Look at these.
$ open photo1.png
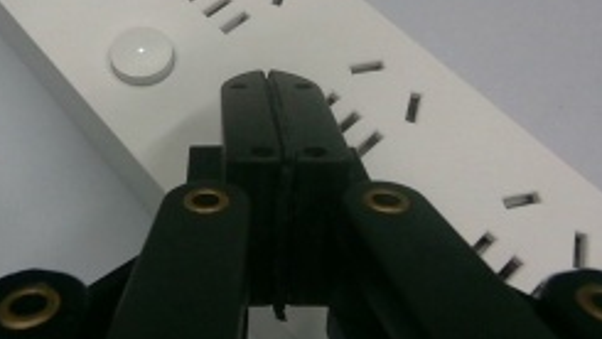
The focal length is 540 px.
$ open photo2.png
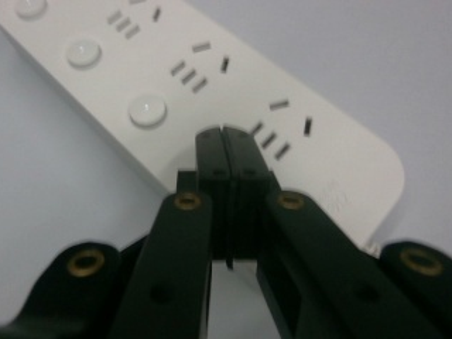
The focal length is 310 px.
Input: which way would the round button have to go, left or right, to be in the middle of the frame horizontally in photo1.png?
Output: right
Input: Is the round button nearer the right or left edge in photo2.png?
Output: left
